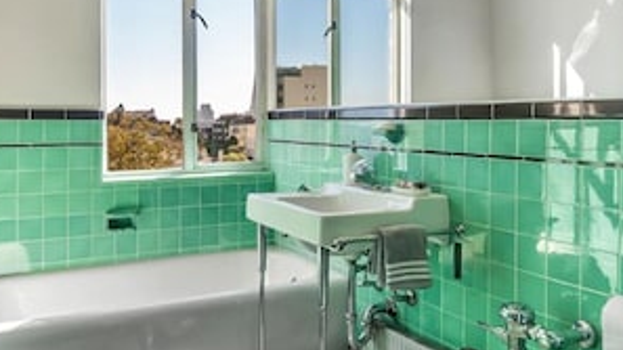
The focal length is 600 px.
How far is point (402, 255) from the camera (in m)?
2.057
